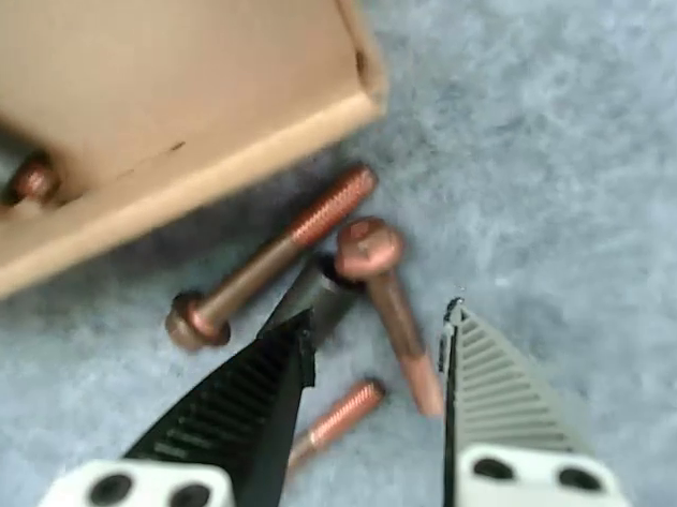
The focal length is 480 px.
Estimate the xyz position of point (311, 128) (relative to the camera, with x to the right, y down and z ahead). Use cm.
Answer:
(-0.4, -1.9, 7.4)

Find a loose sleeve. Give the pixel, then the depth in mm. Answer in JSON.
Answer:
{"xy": [319, 299], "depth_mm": 132}

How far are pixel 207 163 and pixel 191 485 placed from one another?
0.05 m

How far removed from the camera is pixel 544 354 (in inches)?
6.11

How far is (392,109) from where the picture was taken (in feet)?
0.40

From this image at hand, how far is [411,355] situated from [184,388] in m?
0.08

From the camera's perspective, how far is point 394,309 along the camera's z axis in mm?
139

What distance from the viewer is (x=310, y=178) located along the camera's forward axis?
0.13 metres

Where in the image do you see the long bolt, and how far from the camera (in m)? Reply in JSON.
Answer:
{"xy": [276, 254], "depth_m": 0.133}

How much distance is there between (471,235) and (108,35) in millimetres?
106

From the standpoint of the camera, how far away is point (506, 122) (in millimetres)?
123

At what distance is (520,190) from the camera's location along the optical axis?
0.13 meters

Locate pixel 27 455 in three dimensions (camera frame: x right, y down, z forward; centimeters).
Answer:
(-11.9, 7.7, 18.5)

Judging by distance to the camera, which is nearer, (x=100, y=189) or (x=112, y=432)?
(x=100, y=189)

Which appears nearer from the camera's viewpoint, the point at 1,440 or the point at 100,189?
the point at 100,189

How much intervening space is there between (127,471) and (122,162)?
84 millimetres

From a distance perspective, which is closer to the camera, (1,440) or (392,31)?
(392,31)

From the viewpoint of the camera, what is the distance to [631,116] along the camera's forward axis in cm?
12.1

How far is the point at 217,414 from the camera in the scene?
0.305 ft
